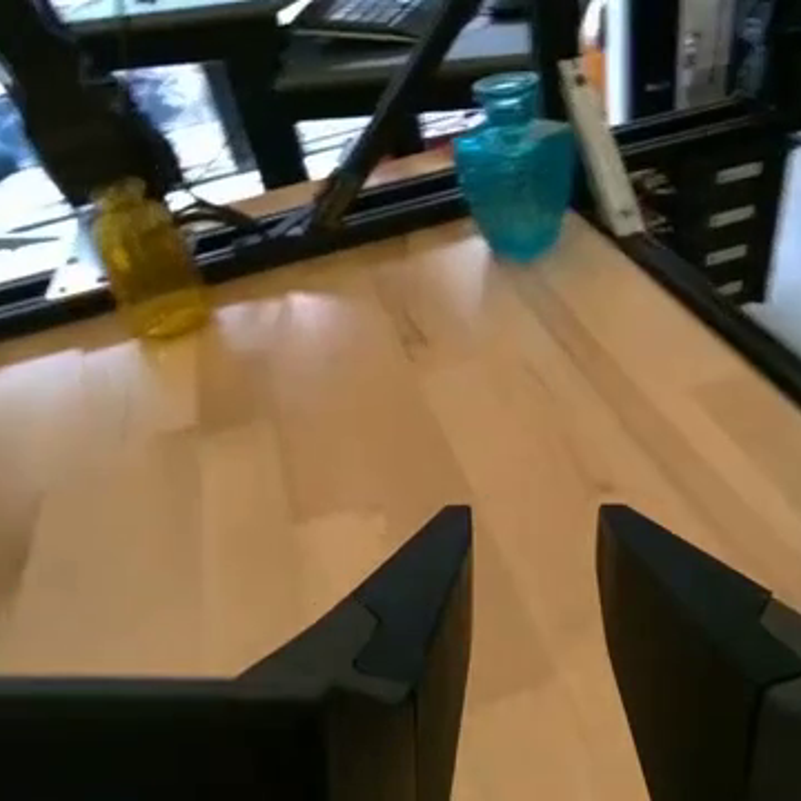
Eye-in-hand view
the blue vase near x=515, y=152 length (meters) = 0.131
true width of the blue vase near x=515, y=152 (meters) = 0.086
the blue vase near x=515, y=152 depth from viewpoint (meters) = 0.507
